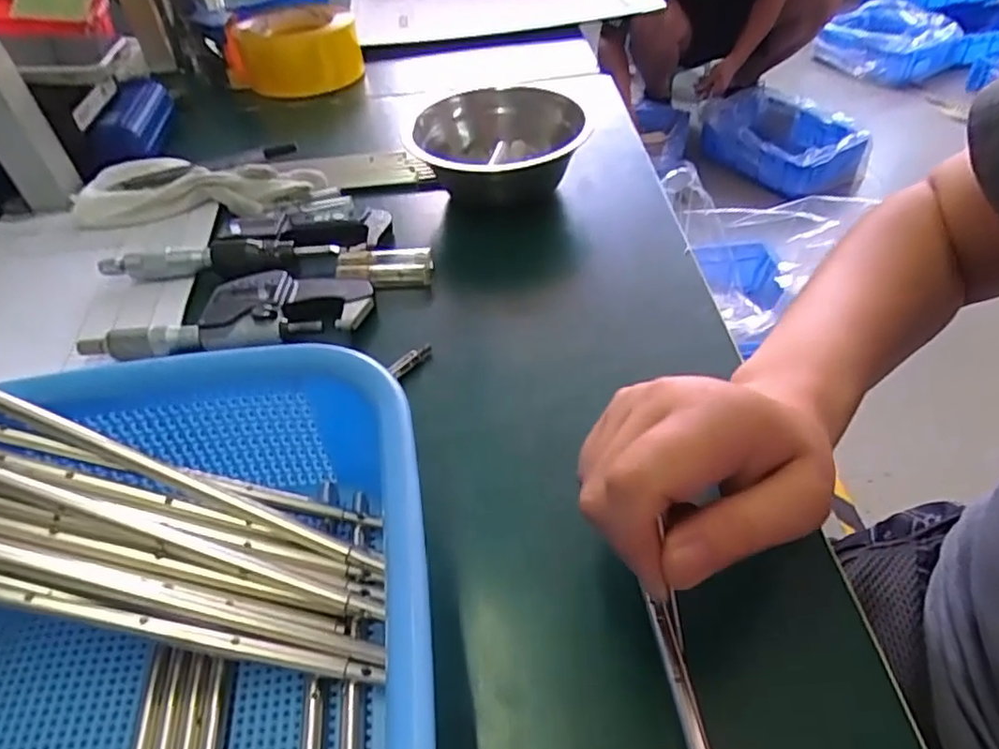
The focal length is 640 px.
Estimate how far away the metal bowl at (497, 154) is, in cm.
46.5
